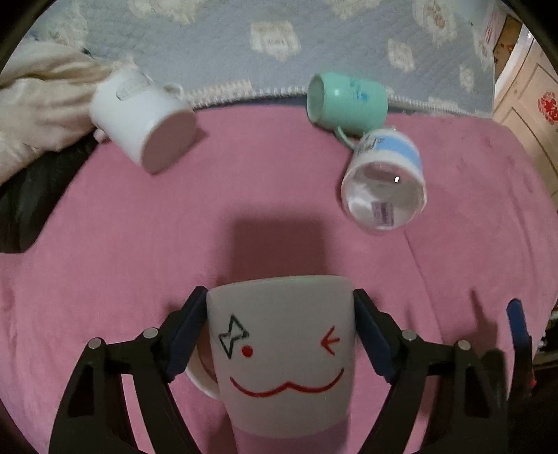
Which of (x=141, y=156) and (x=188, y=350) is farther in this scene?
(x=141, y=156)

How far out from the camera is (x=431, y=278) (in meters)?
0.192

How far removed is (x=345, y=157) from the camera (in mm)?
243

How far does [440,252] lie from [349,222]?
127 mm

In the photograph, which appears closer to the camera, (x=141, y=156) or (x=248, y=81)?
(x=141, y=156)

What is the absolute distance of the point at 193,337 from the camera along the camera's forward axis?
0.087 meters

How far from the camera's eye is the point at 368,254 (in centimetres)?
18.6

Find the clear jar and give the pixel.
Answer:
[384,182]

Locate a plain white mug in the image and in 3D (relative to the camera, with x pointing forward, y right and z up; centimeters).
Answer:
(143, 122), at (13.5, -11.1, 9.1)

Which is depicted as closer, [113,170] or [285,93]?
[113,170]

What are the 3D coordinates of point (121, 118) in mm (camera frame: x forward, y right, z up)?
(133, -140, 102)

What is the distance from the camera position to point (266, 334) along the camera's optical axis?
0.248ft

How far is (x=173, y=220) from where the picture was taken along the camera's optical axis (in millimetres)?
166

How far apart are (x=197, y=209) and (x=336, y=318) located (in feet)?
0.465

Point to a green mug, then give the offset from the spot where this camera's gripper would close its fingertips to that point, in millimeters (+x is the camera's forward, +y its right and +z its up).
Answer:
(347, 101), offset (82, 84, 192)

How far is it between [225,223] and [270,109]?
7.69 inches

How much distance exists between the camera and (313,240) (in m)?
0.180

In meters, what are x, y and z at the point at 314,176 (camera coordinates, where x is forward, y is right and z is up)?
(0.216, 0.039, 0.059)

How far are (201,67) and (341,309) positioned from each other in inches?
15.33

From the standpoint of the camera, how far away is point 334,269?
172 millimetres
